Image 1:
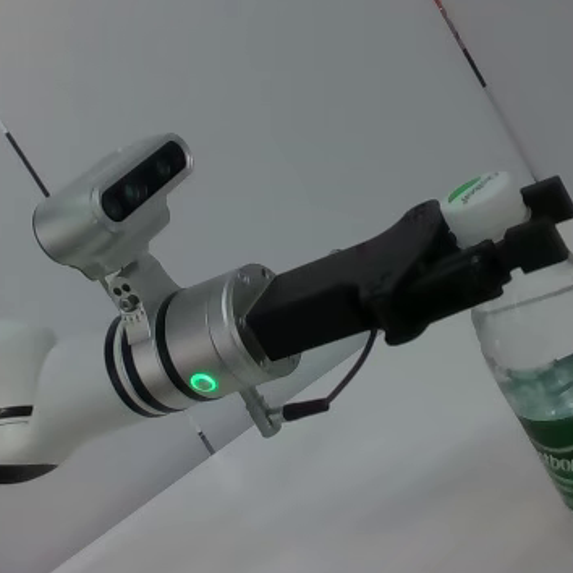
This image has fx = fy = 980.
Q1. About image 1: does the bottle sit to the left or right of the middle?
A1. right

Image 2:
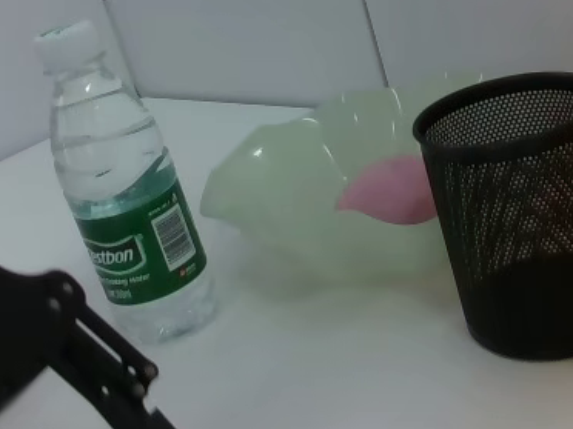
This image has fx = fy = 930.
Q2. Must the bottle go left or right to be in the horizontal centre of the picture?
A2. right

